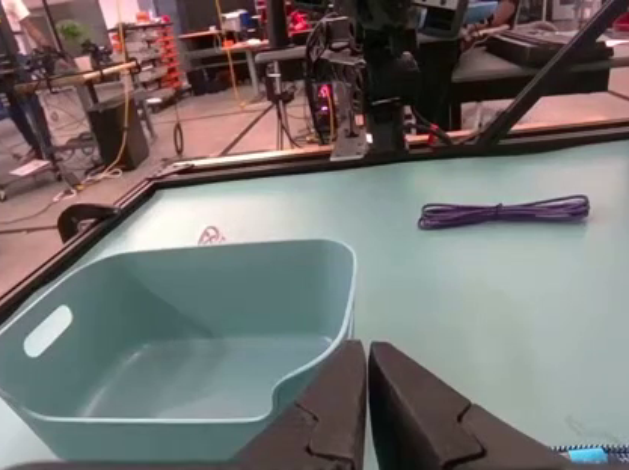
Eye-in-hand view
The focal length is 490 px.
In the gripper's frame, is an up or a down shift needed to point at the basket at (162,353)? It's down in the gripper's frame.
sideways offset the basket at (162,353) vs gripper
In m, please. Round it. My estimate is 0.15 m left.
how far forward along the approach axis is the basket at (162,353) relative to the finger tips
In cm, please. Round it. 27 cm or so.
